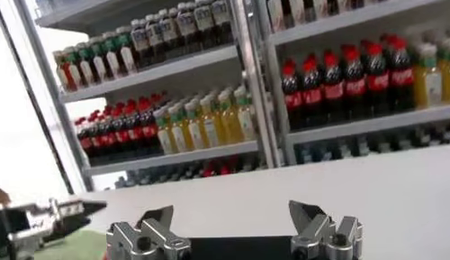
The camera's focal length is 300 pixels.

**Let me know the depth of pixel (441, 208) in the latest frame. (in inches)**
15.5

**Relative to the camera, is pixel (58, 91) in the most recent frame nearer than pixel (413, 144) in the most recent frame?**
no

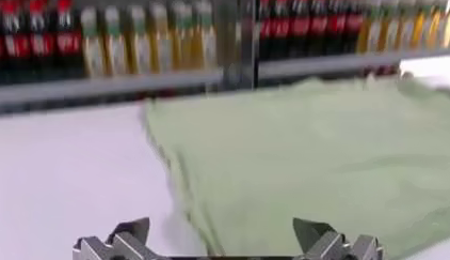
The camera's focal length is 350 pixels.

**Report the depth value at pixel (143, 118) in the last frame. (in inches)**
19.6

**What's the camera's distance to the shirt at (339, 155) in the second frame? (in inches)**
16.4

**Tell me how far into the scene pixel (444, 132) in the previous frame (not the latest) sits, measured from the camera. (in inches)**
42.3

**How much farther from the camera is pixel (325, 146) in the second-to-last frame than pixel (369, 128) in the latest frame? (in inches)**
30.6

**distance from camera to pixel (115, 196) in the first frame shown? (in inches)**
29.7

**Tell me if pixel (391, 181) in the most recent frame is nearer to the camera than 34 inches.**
yes

